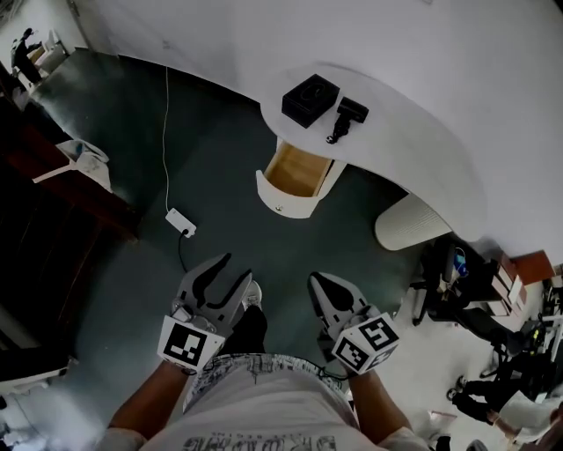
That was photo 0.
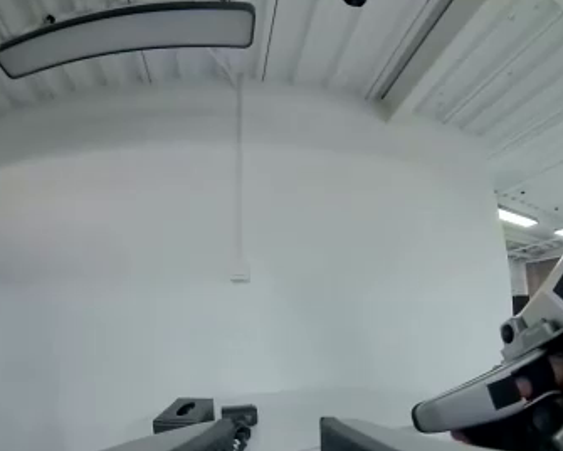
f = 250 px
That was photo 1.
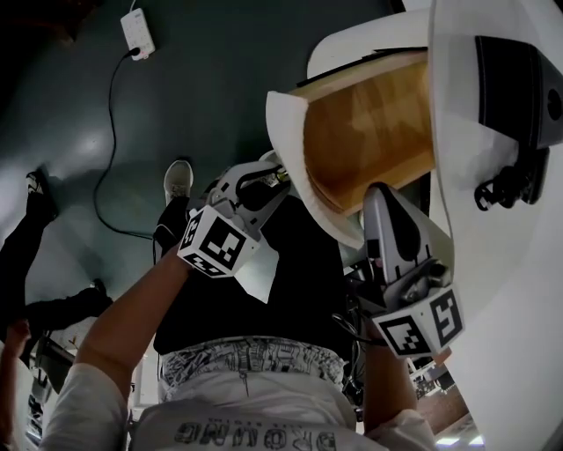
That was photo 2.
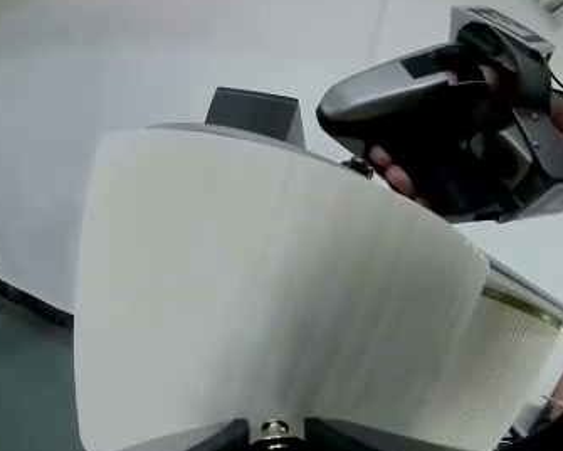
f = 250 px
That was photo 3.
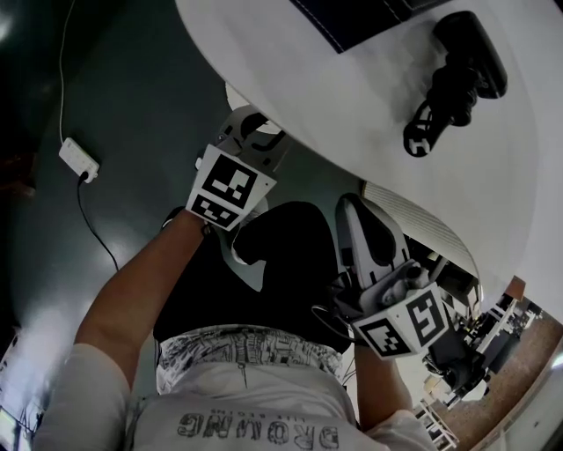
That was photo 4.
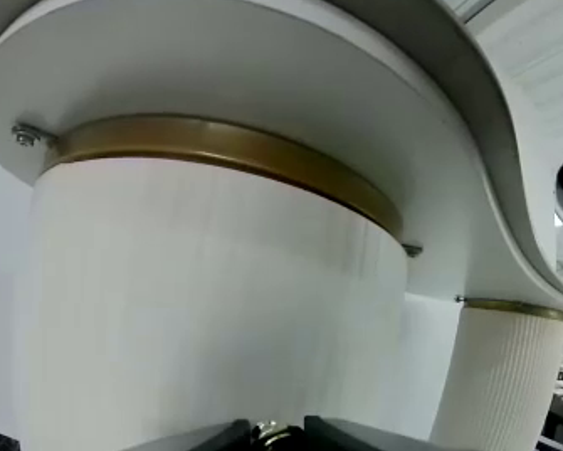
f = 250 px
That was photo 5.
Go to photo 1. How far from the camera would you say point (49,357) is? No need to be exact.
approx. 0.9 metres

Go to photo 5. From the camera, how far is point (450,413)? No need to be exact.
approx. 0.5 metres

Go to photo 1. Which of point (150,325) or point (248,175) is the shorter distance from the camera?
point (150,325)

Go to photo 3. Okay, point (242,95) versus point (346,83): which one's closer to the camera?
point (346,83)

